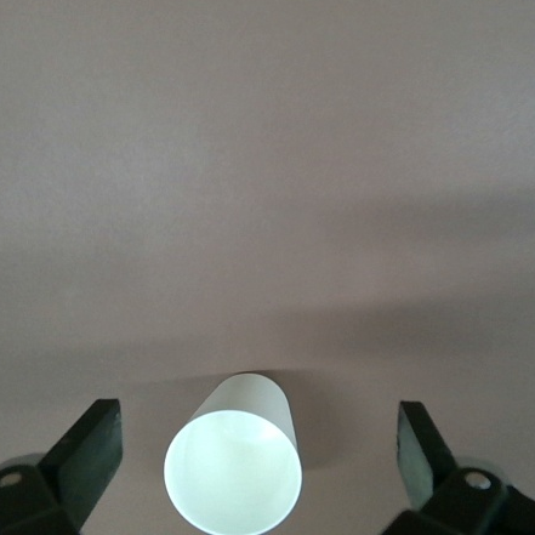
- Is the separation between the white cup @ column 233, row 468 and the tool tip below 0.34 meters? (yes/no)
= yes
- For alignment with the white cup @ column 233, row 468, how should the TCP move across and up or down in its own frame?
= 0.028 meters left and 0.101 meters down
